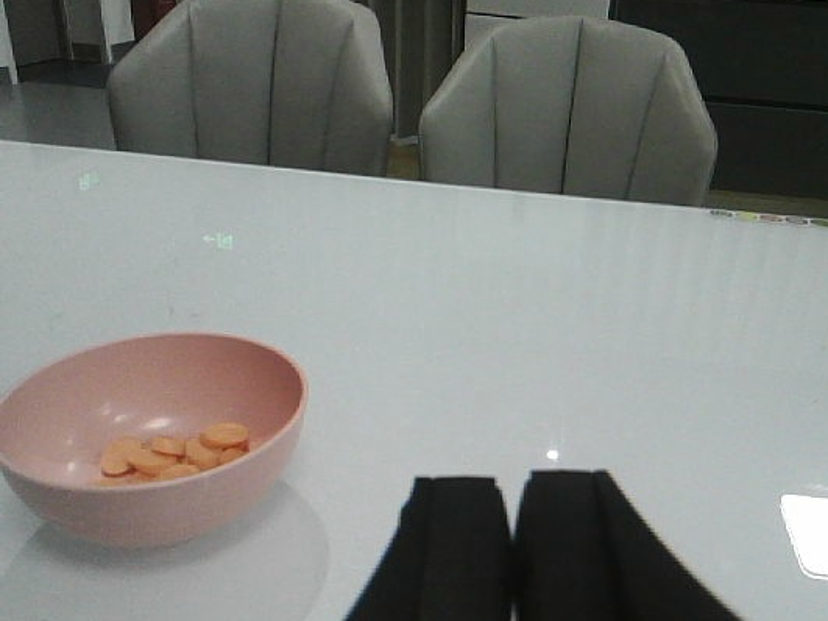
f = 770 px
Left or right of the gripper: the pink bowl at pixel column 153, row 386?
Left

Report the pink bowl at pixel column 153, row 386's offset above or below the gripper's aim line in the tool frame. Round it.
Down: 0.10 meters

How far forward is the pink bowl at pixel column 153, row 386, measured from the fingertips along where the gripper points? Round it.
0.27 meters

